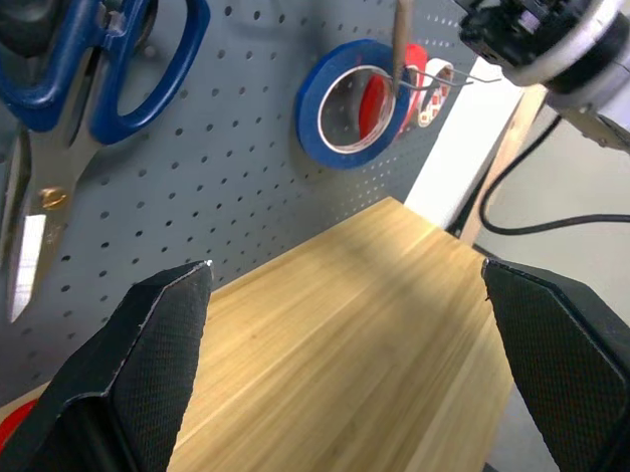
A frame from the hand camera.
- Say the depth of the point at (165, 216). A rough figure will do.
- 30 cm
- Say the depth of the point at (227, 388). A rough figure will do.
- 32 cm
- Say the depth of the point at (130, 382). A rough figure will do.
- 6 cm
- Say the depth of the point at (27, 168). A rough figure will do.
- 16 cm
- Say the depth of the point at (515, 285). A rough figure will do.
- 9 cm
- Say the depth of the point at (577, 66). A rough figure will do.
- 21 cm
